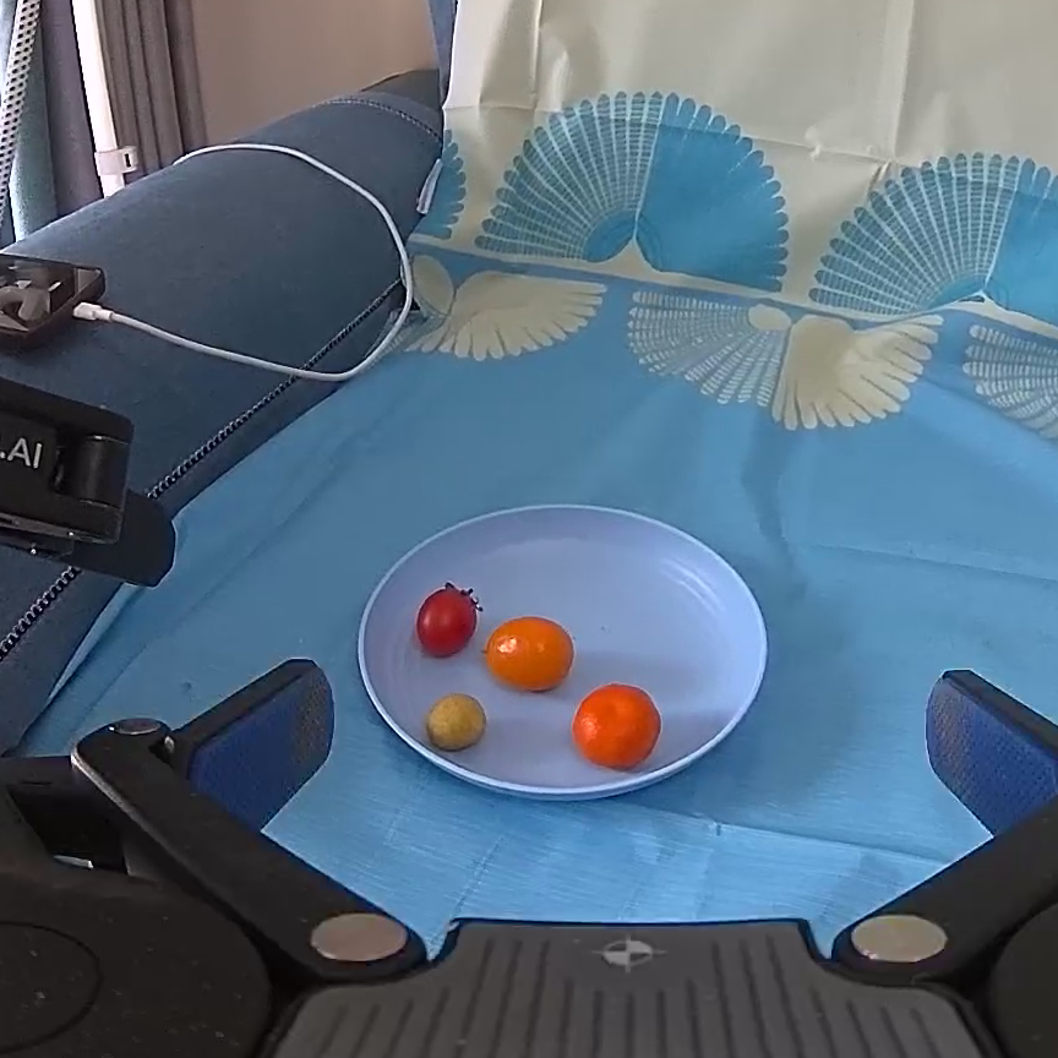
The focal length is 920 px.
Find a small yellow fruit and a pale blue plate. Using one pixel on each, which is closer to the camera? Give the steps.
Small yellow fruit: pixel (453, 721), depth ≈ 37.9 cm
Pale blue plate: pixel (656, 611), depth ≈ 46.6 cm
Comparison: 37.9 < 46.6
Closer to the camera: small yellow fruit
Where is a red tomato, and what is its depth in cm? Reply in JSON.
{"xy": [446, 622], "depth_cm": 42.8}
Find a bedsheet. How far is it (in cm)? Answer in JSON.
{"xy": [895, 230], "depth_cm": 69.6}
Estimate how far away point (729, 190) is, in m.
0.721
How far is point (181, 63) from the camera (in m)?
0.982
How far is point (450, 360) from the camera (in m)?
0.683
